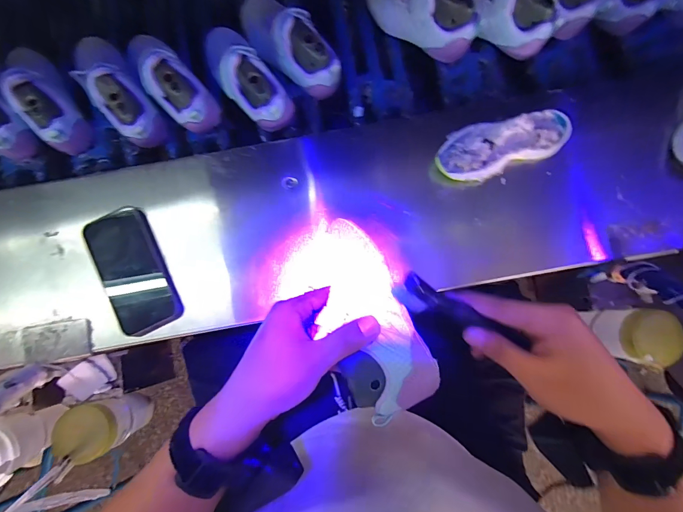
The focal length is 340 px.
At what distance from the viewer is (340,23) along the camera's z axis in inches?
21.91

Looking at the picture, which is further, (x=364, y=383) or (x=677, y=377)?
(x=677, y=377)

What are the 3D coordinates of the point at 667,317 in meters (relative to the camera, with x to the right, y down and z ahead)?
(0.428, 0.082, 0.454)

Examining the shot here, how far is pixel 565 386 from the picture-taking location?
0.871ft

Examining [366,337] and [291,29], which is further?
[291,29]

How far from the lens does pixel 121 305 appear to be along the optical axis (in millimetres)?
432

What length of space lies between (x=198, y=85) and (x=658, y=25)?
27.46 inches

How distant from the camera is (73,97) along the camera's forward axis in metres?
0.520

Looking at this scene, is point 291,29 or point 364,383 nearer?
point 364,383

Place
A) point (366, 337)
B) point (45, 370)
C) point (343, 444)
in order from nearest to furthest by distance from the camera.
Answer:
point (366, 337)
point (343, 444)
point (45, 370)

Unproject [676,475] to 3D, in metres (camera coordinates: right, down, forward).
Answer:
(0.241, 0.159, 0.243)

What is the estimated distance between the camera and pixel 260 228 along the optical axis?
641 millimetres

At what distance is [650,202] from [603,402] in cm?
42.0

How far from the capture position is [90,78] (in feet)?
1.512

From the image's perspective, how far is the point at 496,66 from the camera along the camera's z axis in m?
0.546

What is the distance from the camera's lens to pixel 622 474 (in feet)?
0.879

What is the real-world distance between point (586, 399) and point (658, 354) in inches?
12.06

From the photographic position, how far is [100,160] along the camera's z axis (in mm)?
528

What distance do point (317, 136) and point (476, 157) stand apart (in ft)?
0.760

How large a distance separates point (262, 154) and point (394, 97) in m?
0.219

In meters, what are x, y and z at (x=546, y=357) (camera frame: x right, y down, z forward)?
(0.162, 0.081, 0.269)

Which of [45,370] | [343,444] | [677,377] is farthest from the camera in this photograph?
[677,377]

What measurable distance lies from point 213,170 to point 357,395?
0.380 metres
